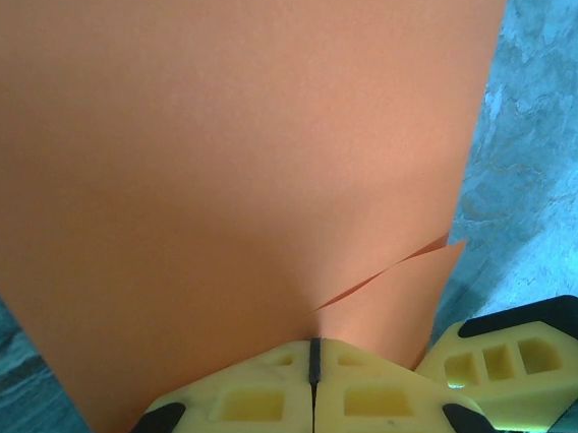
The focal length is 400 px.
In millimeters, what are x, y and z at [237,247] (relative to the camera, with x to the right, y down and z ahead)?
(-8, 5, 66)

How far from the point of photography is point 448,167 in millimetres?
100

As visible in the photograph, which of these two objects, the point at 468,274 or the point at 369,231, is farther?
the point at 468,274

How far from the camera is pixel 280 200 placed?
0.221ft

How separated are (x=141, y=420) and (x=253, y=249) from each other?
1.19 inches

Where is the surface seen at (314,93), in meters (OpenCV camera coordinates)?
(0.004, -0.020, 0.063)

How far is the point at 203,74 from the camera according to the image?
5.0cm

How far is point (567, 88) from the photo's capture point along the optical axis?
0.138m

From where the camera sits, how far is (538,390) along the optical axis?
11.1 cm

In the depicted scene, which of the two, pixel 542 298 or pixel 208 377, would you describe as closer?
pixel 208 377

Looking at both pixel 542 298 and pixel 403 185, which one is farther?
pixel 542 298

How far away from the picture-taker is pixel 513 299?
204mm

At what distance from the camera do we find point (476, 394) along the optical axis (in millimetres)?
120

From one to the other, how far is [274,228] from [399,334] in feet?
0.235

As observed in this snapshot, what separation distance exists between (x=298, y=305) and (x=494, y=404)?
3.20 inches

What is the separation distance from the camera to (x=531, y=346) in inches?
4.75

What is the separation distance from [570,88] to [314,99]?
128 mm

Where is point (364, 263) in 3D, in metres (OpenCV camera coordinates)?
(0.018, 0.011, 0.092)

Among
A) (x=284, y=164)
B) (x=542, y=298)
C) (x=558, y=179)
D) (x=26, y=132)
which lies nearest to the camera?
(x=26, y=132)

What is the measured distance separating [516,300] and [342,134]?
18.9 cm

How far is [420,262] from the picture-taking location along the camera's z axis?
111 mm

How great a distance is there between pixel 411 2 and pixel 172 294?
2.49 inches

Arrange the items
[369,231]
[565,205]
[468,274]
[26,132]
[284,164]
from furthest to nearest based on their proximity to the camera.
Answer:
[565,205], [468,274], [369,231], [284,164], [26,132]
